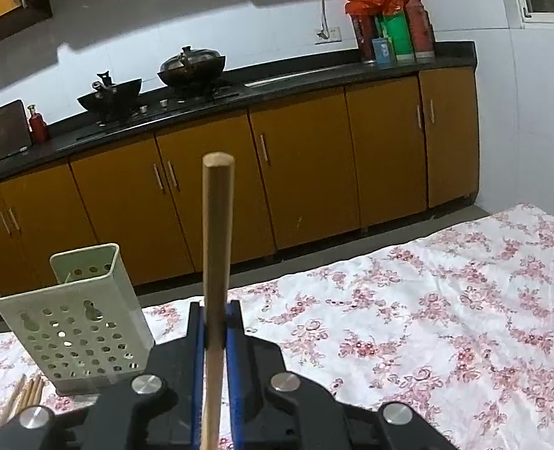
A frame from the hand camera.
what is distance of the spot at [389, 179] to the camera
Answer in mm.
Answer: about 1644 millimeters
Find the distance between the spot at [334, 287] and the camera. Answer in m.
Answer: about 0.455 meters
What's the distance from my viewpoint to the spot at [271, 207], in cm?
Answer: about 157.6 centimeters
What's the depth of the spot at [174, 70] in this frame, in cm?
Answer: about 144.6 centimeters
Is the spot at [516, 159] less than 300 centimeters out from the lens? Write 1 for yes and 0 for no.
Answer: 1
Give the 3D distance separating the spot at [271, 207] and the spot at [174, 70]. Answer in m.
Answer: about 0.737 meters
